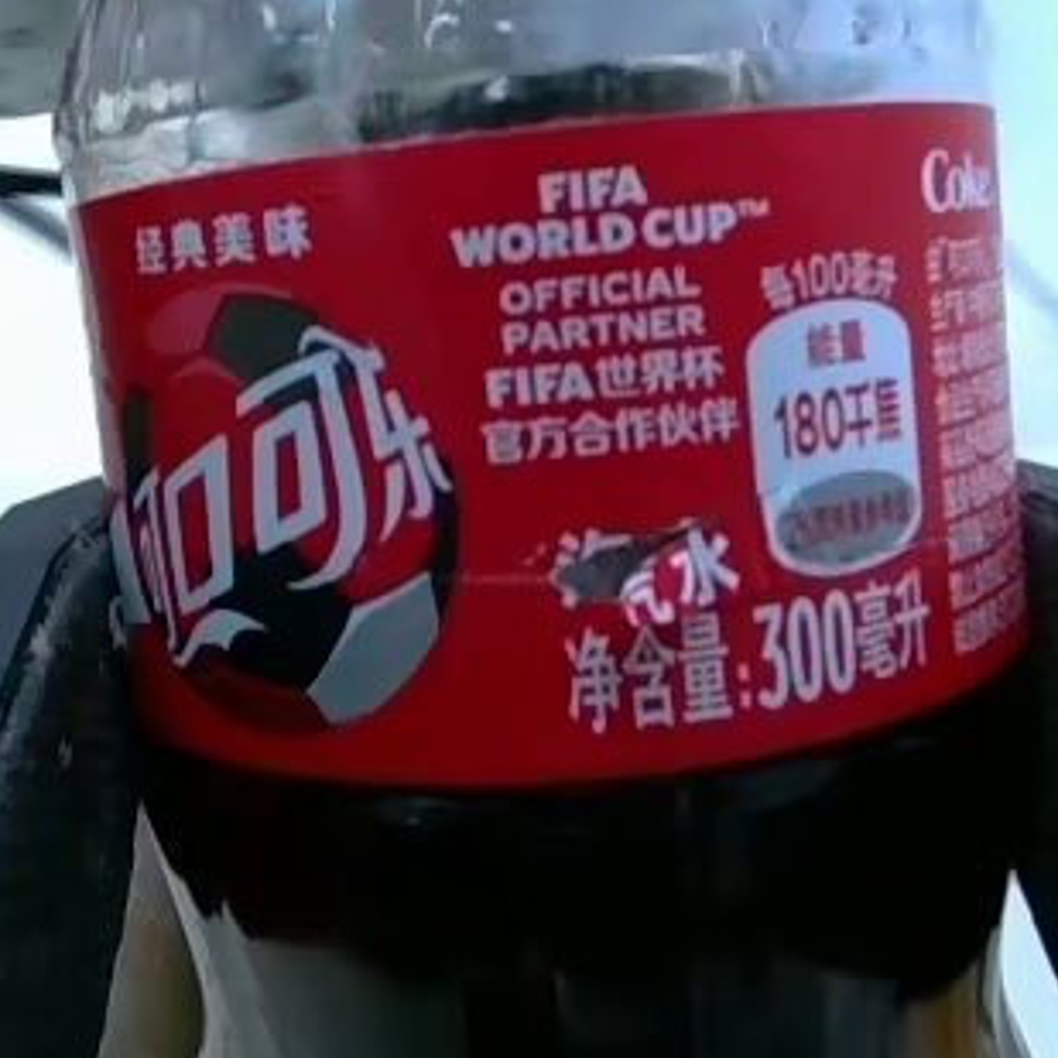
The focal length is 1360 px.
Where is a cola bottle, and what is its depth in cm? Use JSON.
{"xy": [532, 162], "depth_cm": 6.4}
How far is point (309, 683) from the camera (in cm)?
6.8
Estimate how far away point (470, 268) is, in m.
0.065
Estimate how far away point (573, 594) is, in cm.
6.5
